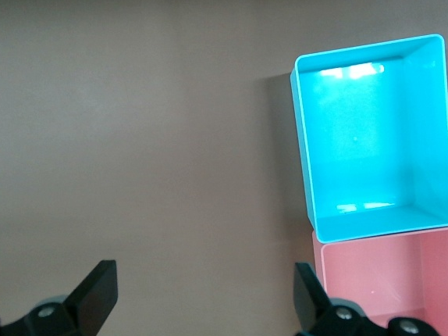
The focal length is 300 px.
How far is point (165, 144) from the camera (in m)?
0.620
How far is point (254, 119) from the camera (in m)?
0.611
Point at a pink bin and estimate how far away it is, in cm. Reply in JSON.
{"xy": [400, 274], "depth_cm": 63.8}
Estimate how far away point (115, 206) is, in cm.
63.6
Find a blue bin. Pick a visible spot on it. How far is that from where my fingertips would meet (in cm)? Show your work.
Where the fingertips would meet: at (208, 269), depth ≈ 16.4 cm
Blue bin: at (371, 103), depth ≈ 60.3 cm
Forward = object depth - fingertip depth = 60.3 - 16.4 = 43.9 cm
Right of the fingertips ≈ 29.7 cm
Down from the fingertips ≈ -17.1 cm
Total distance = √(forward² + right² + down²) = √(43.9² + 29.7² + (-17.1)²) = 55.7 cm
